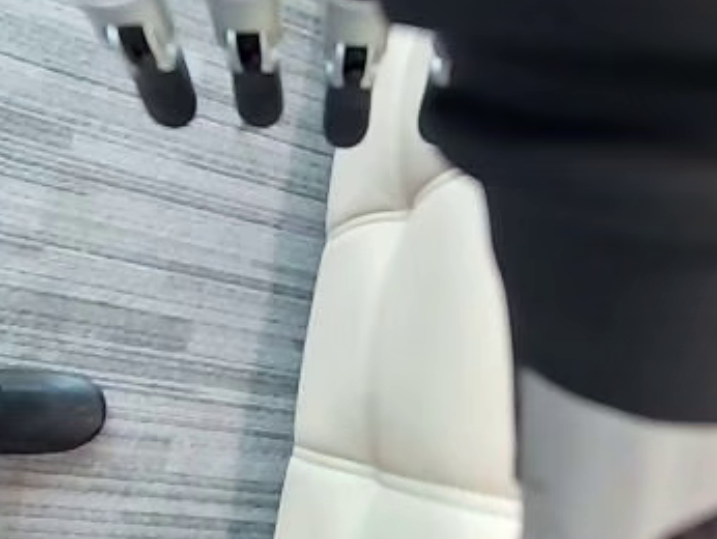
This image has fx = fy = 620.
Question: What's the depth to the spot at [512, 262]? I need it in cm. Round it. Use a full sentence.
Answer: From the lens, the spot at [512, 262] is about 6cm away.

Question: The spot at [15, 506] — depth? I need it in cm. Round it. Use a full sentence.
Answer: The depth of the spot at [15, 506] is 54cm.

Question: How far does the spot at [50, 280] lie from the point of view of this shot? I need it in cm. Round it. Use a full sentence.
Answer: The range from the camera to the spot at [50, 280] is 57cm.

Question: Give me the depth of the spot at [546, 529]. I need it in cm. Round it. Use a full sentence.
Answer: The spot at [546, 529] appears at a camera distance of 8cm.

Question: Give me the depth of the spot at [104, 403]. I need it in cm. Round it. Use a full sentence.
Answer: Relative to the camera, the spot at [104, 403] sits at a depth of 57cm.

